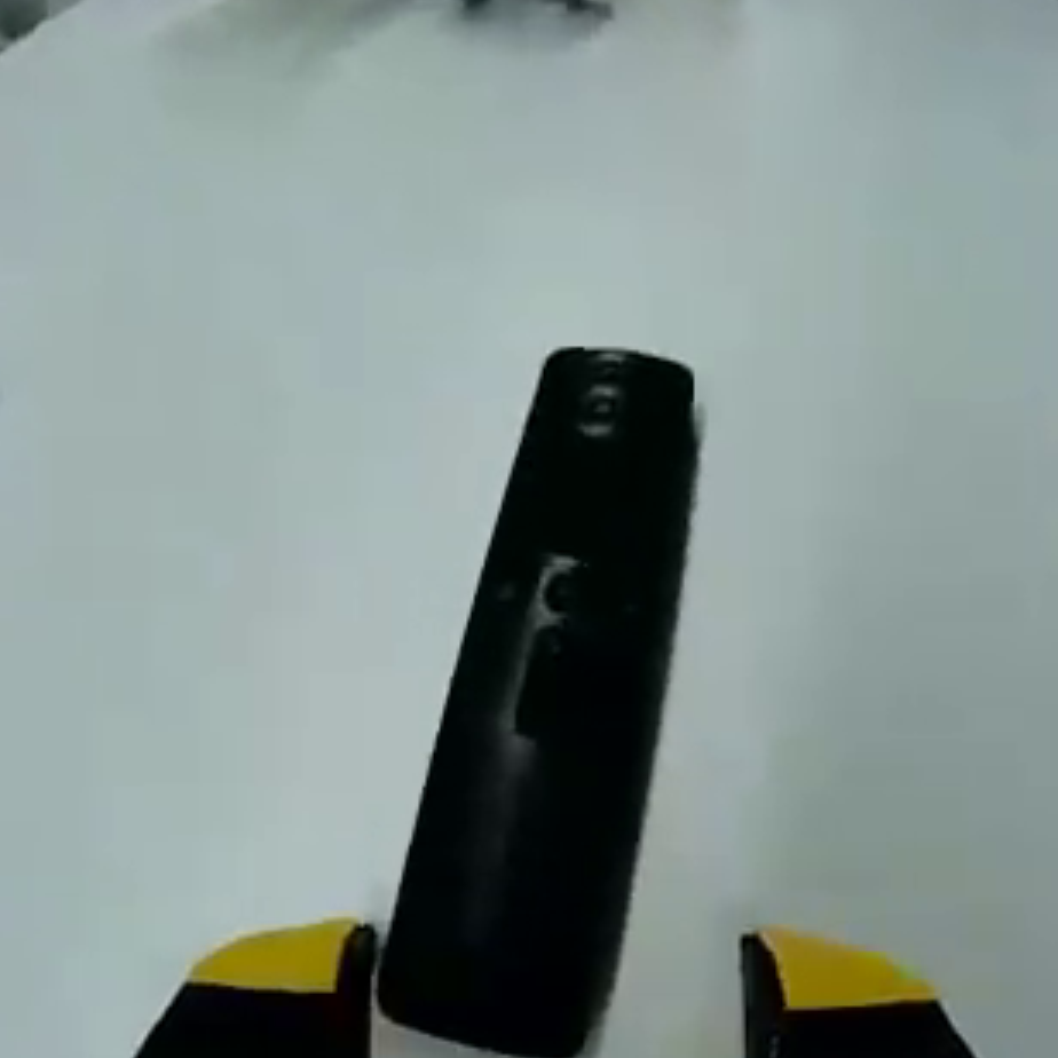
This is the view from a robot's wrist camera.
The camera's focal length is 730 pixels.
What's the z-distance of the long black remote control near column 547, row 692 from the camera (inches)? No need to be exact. 5
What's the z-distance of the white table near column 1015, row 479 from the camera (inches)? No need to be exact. 7
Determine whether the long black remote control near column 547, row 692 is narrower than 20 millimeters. No
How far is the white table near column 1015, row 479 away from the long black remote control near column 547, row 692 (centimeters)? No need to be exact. 15
